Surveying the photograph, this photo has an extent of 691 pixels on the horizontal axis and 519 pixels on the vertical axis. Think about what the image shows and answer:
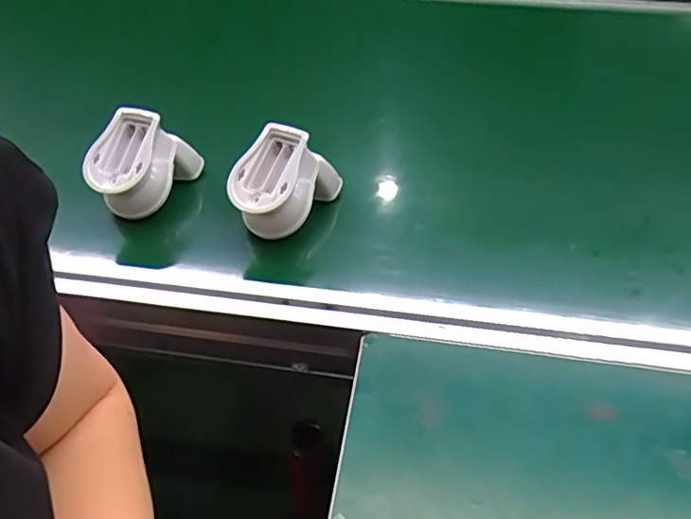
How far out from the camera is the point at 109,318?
0.481 metres

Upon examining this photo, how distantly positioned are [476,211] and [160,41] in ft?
2.396

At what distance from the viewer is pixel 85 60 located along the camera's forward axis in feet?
3.988

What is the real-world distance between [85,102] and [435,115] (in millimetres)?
831

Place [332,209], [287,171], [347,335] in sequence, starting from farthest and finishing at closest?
[332,209] > [287,171] > [347,335]

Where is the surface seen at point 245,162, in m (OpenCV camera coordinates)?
(-0.088, -0.085, 0.492)

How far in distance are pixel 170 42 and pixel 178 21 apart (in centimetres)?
4.4

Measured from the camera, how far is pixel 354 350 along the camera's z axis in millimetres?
435

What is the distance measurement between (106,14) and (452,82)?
85.4cm

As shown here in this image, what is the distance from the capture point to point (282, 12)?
38.70 inches

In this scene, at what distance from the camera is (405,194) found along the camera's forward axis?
1.155 metres

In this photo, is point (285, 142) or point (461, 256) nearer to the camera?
point (285, 142)

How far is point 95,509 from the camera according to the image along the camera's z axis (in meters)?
0.314

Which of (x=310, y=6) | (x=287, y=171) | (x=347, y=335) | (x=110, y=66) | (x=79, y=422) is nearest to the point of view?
(x=79, y=422)

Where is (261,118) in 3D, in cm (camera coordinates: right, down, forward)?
(-15.9, -26.7, 106.4)

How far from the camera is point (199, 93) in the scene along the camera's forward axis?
1.140 meters

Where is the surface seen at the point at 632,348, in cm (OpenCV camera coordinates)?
(21.8, 6.8, 42.6)

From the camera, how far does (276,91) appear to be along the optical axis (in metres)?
1.002

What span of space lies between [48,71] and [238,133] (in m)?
0.483

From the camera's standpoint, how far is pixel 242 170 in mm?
494

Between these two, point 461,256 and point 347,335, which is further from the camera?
point 461,256

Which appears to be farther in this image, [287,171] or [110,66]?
[110,66]

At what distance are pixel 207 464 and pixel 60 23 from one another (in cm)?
99.4
